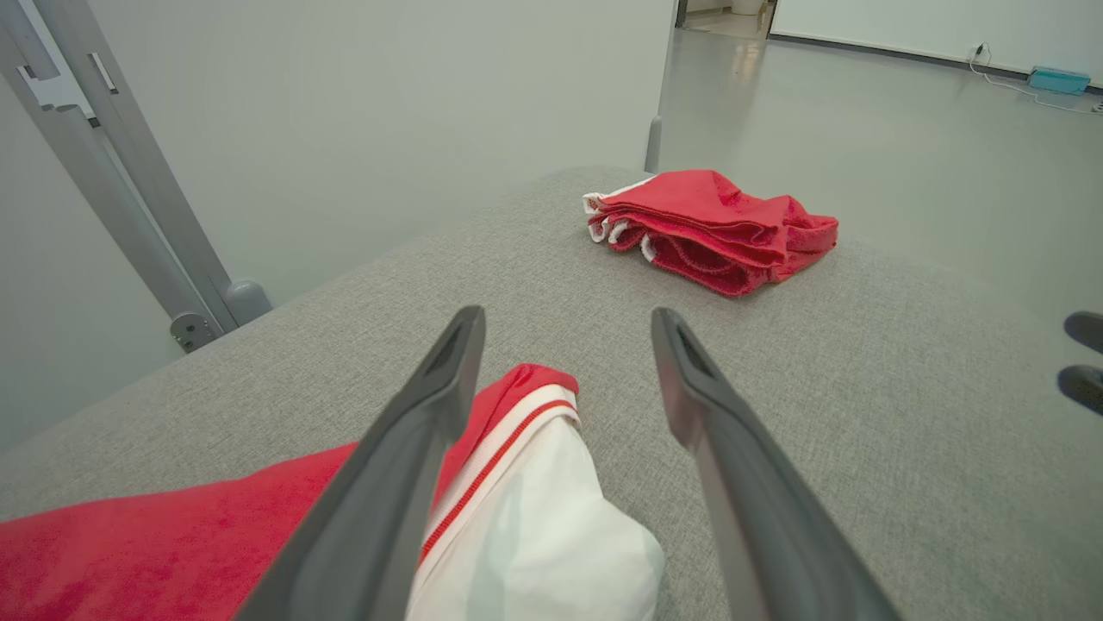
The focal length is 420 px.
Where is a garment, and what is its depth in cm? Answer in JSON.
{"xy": [725, 238], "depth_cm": 27.3}
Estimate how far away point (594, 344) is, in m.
0.25
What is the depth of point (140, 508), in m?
0.13
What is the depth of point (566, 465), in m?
0.16
